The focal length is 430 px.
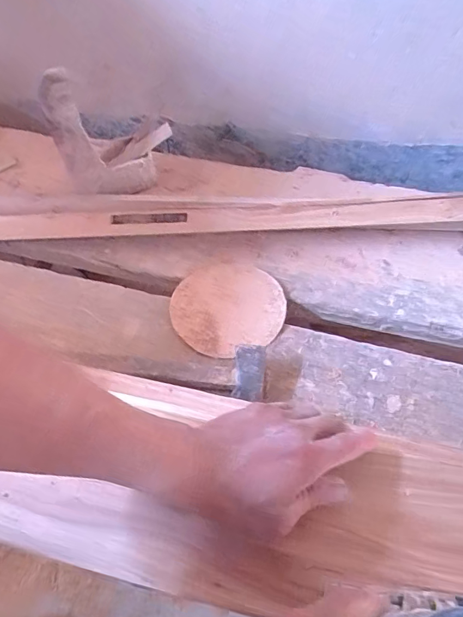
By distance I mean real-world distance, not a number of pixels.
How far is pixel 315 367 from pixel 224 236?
301 millimetres

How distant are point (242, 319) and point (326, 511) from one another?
345 millimetres

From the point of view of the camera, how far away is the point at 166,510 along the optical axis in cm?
34.0

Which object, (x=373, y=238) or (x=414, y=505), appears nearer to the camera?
(x=414, y=505)

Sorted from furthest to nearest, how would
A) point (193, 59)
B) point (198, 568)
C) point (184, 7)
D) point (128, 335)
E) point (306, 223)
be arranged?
point (193, 59), point (184, 7), point (306, 223), point (128, 335), point (198, 568)

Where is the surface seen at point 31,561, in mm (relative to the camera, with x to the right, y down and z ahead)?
(-512, 647, 1094)

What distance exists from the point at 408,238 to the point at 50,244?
62.5 centimetres

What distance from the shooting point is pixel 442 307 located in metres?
0.647

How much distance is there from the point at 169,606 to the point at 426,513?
89.2 centimetres

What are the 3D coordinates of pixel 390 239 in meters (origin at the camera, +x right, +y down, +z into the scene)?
(0.275, -0.120, 0.743)

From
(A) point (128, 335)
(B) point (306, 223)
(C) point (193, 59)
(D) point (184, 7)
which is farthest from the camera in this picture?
(C) point (193, 59)

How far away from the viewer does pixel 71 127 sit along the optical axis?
701mm

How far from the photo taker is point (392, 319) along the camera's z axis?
2.132 feet

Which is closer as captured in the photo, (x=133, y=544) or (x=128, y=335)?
(x=133, y=544)

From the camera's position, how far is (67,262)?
77.1 centimetres

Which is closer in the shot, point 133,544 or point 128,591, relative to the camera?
point 133,544

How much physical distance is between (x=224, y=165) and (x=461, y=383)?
61.4 centimetres

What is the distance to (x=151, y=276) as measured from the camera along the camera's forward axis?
0.728 meters

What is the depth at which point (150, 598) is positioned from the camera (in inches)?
39.89

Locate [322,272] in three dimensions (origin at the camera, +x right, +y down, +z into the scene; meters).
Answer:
(0.148, -0.060, 0.703)

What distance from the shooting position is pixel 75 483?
358 millimetres

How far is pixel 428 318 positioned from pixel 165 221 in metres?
0.447

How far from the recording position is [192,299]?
670 mm
